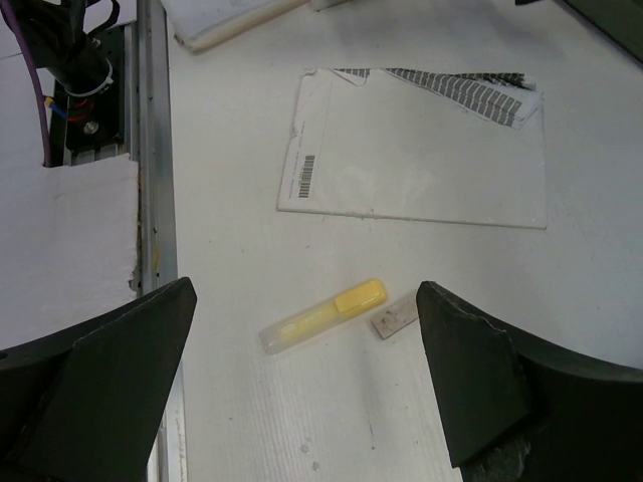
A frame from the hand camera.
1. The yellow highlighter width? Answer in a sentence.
Measured across, the yellow highlighter comes to 0.9 inches.
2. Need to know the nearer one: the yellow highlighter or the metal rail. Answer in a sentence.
Comparing the yellow highlighter with the metal rail, the nearer to the camera is the yellow highlighter.
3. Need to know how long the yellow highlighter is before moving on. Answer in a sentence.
At full length, the yellow highlighter measures close to 4.8 inches.
